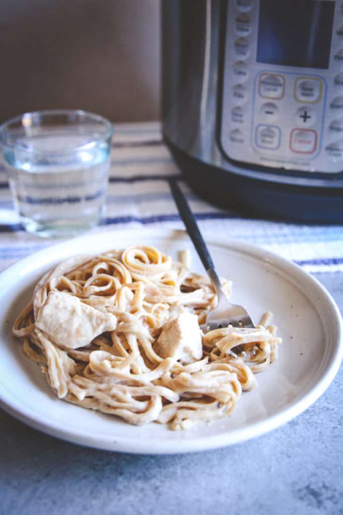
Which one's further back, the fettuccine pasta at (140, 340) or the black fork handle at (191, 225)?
the black fork handle
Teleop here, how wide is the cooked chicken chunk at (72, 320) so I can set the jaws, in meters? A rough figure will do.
around 0.03 meters
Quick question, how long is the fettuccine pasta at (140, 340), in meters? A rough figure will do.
around 0.17 meters
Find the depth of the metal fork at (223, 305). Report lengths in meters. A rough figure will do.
around 0.68 meters
